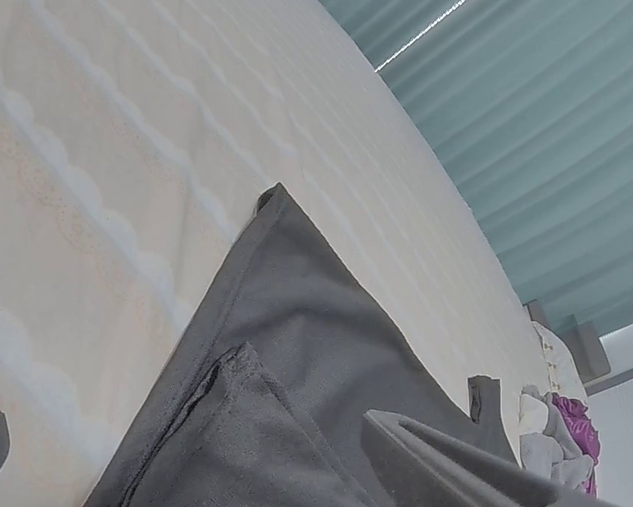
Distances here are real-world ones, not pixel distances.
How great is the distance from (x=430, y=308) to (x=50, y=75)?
0.48m

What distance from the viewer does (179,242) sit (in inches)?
7.97

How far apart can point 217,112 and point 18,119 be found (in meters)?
0.18

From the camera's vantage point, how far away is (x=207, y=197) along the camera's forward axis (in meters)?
0.24

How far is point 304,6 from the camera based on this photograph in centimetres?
95.2

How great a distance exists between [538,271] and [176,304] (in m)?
2.01

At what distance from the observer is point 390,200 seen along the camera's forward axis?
572mm

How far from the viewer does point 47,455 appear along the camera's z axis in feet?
0.35

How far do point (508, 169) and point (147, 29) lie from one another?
5.138 ft

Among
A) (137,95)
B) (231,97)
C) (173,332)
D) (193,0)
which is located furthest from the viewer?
(193,0)

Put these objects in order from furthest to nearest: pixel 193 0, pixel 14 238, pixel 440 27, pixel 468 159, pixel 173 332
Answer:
pixel 468 159 > pixel 440 27 > pixel 193 0 > pixel 173 332 > pixel 14 238

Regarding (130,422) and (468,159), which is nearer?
(130,422)

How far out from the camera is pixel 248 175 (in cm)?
29.3

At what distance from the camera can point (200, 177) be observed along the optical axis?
243 mm

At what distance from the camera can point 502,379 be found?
749 mm

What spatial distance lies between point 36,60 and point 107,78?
50 mm

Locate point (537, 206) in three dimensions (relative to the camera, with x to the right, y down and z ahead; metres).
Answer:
(0.946, -0.185, 1.621)

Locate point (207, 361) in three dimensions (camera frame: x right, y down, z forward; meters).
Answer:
(-0.051, 0.054, 0.181)

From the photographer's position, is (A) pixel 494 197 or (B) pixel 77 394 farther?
(A) pixel 494 197

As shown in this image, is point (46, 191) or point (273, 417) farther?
point (273, 417)

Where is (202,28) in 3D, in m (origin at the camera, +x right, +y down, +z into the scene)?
(-0.108, -0.240, 0.361)

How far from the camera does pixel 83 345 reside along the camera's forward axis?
0.440 ft

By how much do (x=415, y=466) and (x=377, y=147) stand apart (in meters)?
0.63
